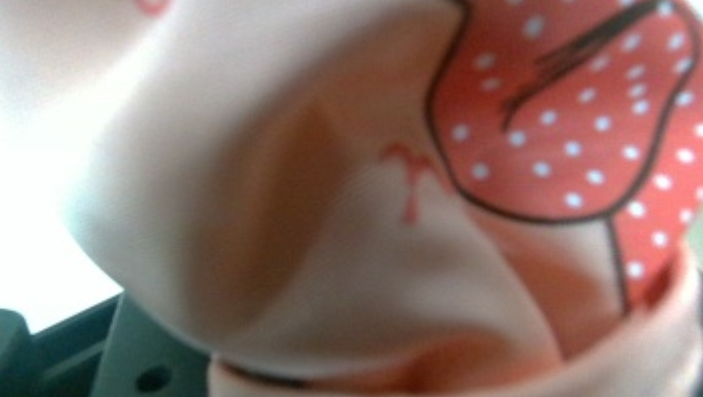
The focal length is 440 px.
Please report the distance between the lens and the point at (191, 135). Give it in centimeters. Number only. 5.1
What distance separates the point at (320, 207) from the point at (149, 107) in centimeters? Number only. 2.3
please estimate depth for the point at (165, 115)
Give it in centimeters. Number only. 5.1
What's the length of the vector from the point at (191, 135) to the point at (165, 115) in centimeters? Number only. 0.4
